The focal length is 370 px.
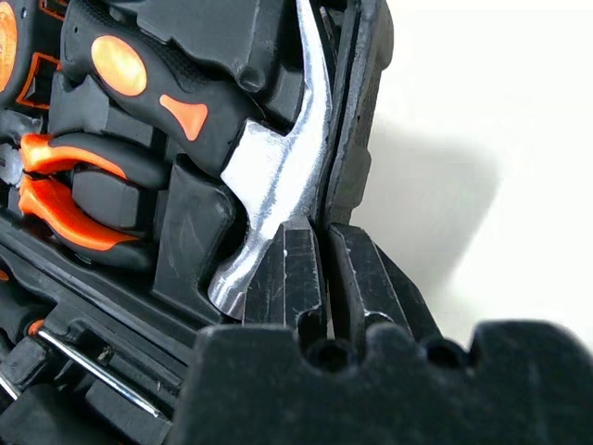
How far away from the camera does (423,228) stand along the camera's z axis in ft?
0.55

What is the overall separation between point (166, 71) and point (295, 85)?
4.5 cm

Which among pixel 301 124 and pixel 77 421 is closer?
pixel 301 124

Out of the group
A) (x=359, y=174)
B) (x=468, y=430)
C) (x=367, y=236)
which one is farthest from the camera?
(x=359, y=174)

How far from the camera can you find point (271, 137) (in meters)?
0.12

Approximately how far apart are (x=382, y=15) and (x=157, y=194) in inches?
4.07

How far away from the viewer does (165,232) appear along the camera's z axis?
0.474ft

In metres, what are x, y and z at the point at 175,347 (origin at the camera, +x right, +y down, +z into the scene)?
(-0.044, 0.048, 0.138)

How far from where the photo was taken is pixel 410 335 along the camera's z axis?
2.48 inches

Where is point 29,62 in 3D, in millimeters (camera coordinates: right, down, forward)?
(-119, -72, 166)

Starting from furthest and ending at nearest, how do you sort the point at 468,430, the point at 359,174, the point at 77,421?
the point at 77,421, the point at 359,174, the point at 468,430

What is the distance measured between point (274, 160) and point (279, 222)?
0.063 ft

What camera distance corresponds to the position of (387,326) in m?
0.06

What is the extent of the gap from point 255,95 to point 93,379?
141mm

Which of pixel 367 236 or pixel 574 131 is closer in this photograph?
pixel 367 236

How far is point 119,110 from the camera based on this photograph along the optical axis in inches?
5.67

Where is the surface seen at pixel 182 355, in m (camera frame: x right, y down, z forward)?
(-0.041, 0.050, 0.136)

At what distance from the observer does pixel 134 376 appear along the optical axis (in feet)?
0.50

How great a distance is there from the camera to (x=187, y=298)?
0.471 ft

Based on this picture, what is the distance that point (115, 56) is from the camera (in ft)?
0.42

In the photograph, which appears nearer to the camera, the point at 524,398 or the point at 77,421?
the point at 524,398

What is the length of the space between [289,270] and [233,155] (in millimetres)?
56

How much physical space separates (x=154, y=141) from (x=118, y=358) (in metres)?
0.09
